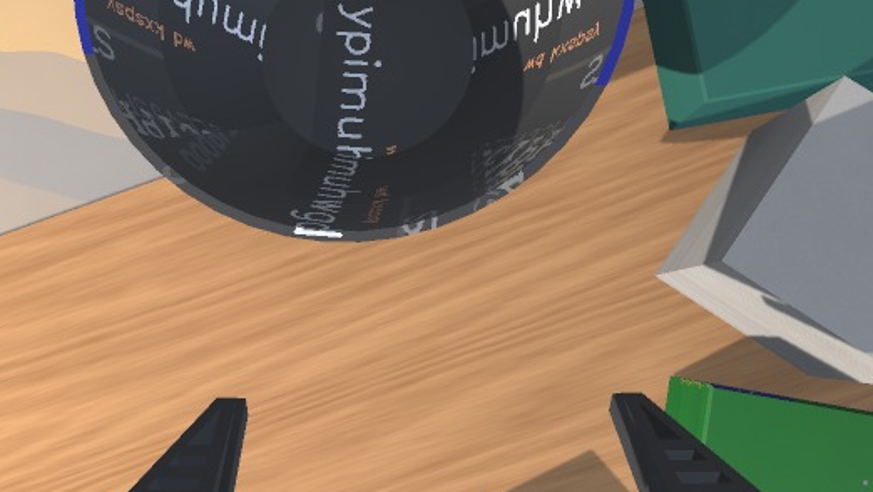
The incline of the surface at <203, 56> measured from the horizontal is 62 deg.
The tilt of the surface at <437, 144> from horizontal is 60 deg.
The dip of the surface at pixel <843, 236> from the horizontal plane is 0 deg.
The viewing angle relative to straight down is 6 deg.
